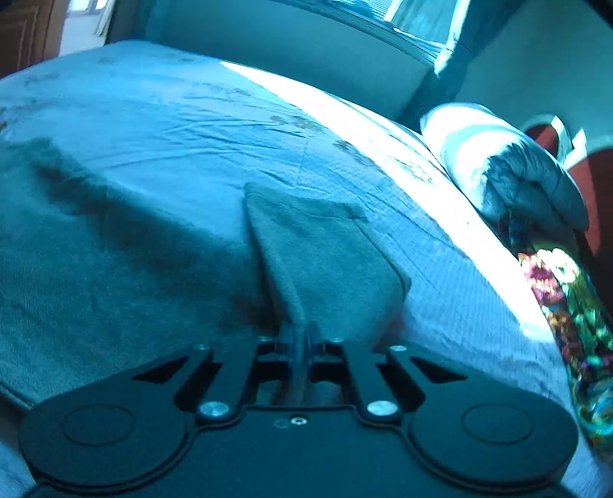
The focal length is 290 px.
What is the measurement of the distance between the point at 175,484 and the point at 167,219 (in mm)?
198

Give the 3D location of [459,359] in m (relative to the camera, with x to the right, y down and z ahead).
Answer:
(0.148, 0.092, 0.226)

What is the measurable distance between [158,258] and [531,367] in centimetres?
43.7

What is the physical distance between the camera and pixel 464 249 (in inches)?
15.99

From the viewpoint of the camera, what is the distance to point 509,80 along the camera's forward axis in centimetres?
112.6

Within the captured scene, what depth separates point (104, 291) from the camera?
14.6cm

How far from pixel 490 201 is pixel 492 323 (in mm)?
414

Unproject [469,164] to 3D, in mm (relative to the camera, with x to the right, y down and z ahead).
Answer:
(422, -242, 591)

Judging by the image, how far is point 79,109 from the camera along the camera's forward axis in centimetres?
29.8

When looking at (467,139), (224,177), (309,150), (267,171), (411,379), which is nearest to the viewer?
(411,379)

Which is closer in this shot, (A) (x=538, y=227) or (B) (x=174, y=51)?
(A) (x=538, y=227)

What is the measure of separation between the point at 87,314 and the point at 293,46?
162.8 centimetres

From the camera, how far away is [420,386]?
0.06 meters

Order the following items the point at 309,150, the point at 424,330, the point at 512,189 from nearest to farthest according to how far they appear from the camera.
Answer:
the point at 424,330 < the point at 309,150 < the point at 512,189

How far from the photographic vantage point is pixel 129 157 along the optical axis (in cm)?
25.3

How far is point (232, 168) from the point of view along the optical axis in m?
0.31

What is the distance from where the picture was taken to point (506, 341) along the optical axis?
0.28 m

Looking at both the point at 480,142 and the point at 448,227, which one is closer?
the point at 448,227

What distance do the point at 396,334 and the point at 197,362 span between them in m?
0.16

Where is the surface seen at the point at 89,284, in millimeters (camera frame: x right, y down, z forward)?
(-133, 14, 144)

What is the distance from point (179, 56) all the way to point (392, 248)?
41.40 inches

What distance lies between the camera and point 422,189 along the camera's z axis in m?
0.52

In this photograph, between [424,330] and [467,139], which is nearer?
[424,330]
